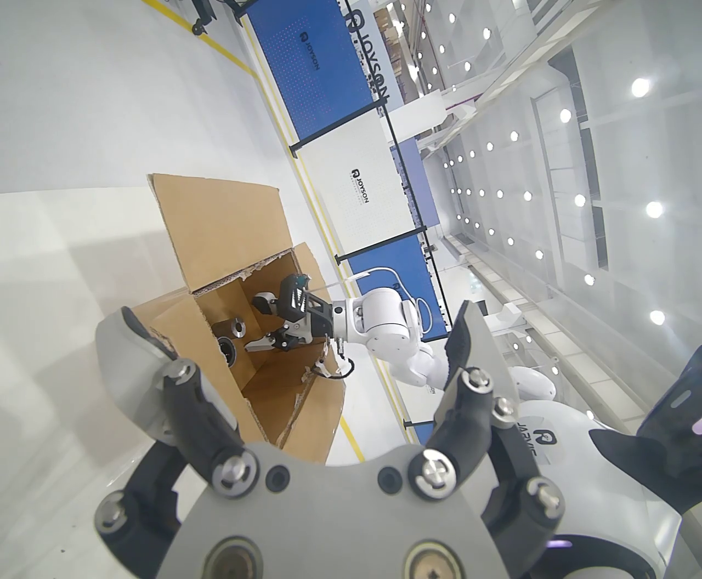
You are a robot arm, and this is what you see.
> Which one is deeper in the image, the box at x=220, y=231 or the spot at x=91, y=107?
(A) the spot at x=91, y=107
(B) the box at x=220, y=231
A
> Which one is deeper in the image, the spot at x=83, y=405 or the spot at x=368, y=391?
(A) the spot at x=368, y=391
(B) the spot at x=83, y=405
A
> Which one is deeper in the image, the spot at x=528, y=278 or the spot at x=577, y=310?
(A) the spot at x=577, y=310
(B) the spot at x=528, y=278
B
